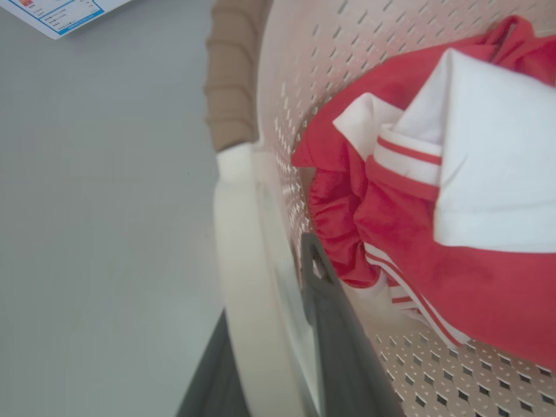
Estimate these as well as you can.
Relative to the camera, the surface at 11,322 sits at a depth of 221mm.
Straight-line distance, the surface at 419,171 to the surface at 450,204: 19mm.
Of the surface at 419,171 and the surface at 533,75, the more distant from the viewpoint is the surface at 533,75.
